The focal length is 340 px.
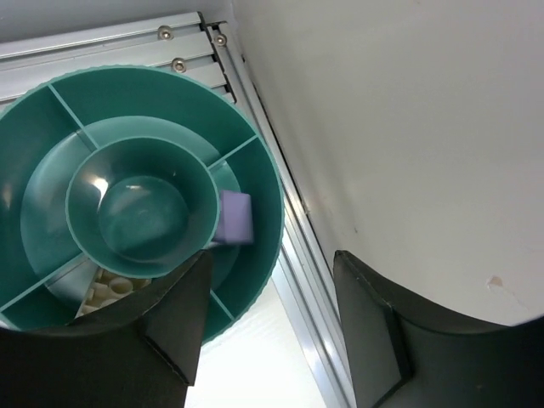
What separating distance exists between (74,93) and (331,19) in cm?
15.7

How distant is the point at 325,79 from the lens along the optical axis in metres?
0.241

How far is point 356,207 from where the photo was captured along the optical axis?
10.58 inches

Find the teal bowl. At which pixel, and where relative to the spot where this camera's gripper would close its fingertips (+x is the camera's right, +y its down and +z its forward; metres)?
(153, 93), offset (-0.068, -0.086, 0.039)

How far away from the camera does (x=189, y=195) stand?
203 millimetres

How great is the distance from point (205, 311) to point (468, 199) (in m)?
0.146

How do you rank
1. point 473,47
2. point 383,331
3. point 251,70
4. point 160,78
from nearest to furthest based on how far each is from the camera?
point 383,331, point 473,47, point 160,78, point 251,70

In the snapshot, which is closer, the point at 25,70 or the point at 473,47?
the point at 473,47

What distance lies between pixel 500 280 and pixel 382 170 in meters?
0.094

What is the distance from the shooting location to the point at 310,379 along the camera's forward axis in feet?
0.960

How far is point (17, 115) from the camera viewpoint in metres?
0.151

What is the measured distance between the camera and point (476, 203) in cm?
17.5

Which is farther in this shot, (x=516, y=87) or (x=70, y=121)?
(x=70, y=121)

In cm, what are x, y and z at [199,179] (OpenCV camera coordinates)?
(-4.0, -1.4, 16.8)

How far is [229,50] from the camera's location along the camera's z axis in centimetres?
33.1

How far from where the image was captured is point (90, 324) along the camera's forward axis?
0.225 ft

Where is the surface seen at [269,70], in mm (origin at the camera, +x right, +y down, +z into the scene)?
(-8, -126, 304)

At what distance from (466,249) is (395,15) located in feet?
0.441
